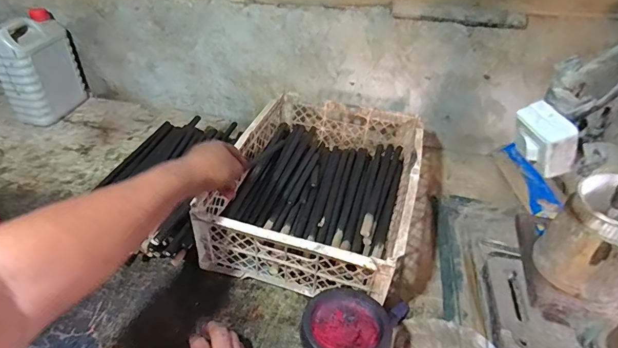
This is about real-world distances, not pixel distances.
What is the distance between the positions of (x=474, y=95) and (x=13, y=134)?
108.5 centimetres

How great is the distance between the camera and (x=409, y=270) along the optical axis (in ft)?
2.229

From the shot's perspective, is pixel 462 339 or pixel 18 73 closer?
pixel 462 339

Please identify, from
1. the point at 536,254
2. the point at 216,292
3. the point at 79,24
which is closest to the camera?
the point at 536,254

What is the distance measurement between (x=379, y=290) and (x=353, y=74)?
52.4 centimetres

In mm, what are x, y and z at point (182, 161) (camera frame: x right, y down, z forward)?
(-155, -14, 459)

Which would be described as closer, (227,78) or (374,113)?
(374,113)

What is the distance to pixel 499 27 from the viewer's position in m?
0.811

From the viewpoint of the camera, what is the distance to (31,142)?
89.1cm

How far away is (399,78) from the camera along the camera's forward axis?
894 mm

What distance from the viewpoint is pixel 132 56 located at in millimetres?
989

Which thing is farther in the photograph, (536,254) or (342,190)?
(342,190)

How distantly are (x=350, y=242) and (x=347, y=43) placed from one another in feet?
1.536

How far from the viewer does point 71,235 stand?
320 millimetres

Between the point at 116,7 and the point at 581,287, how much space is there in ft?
3.457

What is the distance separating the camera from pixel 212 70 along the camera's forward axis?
38.23 inches

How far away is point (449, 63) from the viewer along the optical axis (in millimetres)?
853

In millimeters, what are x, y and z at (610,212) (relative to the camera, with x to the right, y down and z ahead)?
(302, 40, 422)

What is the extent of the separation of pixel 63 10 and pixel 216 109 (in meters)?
0.442

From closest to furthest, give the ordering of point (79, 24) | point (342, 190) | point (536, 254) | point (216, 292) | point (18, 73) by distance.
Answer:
point (536, 254)
point (216, 292)
point (342, 190)
point (18, 73)
point (79, 24)

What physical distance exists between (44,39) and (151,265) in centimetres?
65.2

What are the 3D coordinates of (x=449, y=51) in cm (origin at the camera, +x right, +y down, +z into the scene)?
(28.3, -24.9, 83.8)

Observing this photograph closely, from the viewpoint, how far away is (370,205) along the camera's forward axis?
71.1 cm
